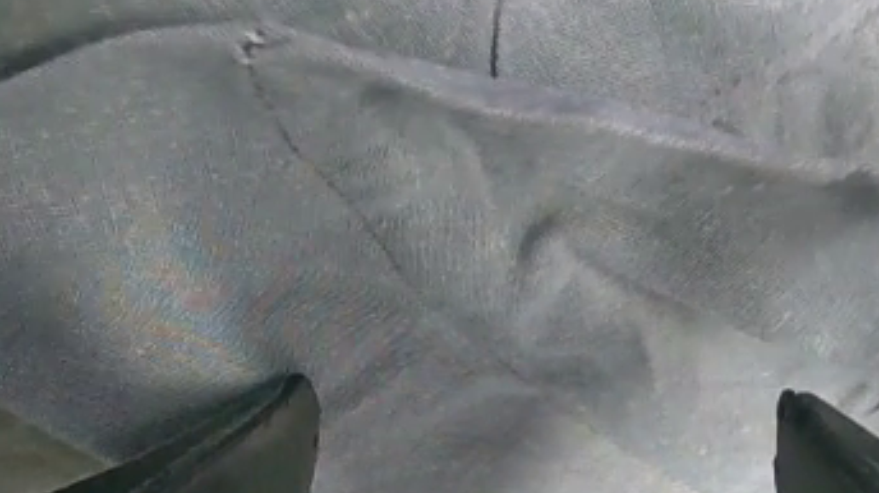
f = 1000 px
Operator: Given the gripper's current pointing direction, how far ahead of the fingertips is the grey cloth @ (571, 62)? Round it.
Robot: About 0.04 meters, forward only.
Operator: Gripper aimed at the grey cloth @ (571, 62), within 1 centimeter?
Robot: no
